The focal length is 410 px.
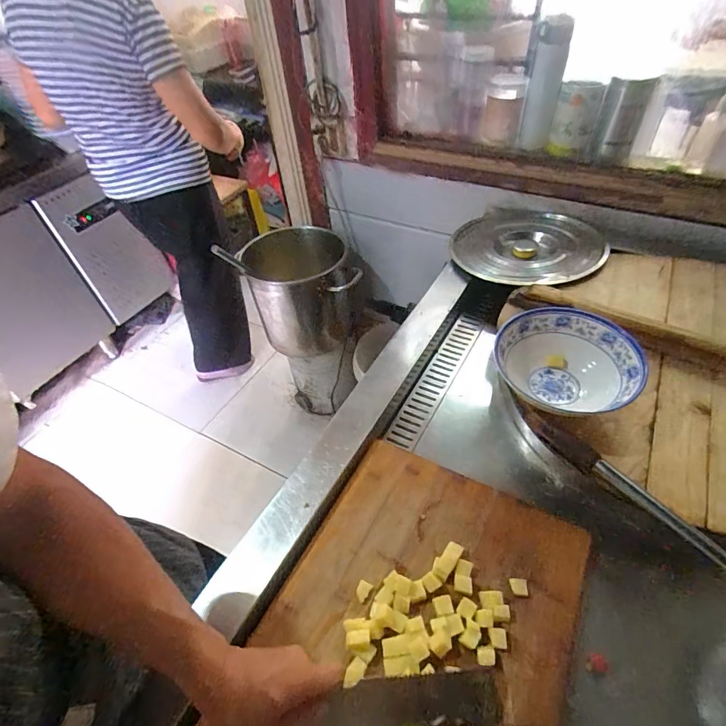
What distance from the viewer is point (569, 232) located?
0.92m

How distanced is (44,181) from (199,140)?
853 mm

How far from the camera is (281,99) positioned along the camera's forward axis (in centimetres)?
123.0

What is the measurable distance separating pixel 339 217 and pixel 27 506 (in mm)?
1186

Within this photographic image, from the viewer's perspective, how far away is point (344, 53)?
100.5cm

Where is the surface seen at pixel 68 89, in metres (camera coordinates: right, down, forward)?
(-0.779, -0.721, 1.157)

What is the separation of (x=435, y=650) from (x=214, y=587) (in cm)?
25.8

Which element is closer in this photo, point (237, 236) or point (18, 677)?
point (18, 677)

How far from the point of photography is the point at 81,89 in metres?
1.15

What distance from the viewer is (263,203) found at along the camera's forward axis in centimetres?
253.0

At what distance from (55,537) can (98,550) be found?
32mm

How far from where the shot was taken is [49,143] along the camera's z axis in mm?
1666

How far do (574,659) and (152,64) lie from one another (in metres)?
1.44

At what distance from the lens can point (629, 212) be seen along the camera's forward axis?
0.91 m

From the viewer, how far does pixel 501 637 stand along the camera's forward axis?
1.423ft

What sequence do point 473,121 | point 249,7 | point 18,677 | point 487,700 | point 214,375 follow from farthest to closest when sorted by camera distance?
point 214,375
point 249,7
point 473,121
point 487,700
point 18,677

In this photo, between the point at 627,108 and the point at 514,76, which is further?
the point at 514,76

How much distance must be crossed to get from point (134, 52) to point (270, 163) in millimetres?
1644

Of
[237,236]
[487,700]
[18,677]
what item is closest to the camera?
[18,677]

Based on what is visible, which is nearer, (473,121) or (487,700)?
(487,700)

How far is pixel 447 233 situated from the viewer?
1153 millimetres

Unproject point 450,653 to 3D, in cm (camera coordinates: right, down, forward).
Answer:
(9.5, 31.4, 42.9)

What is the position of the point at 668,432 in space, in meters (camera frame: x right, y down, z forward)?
(0.417, 0.096, 0.551)
